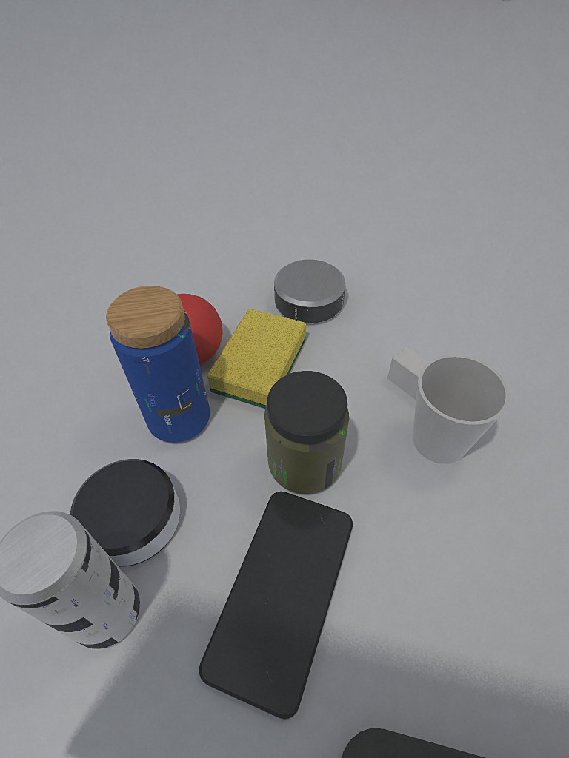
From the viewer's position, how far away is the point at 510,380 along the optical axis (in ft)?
1.696

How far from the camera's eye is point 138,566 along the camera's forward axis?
0.399 metres

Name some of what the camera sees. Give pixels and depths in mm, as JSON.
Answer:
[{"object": "phone", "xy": [278, 605], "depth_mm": 371}, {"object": "sponge", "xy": [257, 357], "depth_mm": 505}]

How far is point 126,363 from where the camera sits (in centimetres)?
38.4

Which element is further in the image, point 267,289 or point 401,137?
point 401,137

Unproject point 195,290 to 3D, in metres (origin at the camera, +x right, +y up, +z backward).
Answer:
(-0.113, 0.113, -0.614)

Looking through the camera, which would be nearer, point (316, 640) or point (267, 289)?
point (316, 640)

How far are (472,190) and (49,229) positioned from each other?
2.103 ft

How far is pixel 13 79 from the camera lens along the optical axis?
1.061 metres

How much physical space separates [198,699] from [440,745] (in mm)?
165

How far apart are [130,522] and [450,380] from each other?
305 millimetres

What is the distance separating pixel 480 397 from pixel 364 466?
12.2 centimetres

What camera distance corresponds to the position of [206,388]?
51.5 centimetres

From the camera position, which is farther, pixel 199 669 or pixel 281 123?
pixel 281 123

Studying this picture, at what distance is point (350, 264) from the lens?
64.3 cm

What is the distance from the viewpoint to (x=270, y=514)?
1.369ft

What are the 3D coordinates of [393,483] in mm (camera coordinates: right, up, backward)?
(99, -96, -443)

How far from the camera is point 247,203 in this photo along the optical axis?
73.9 centimetres
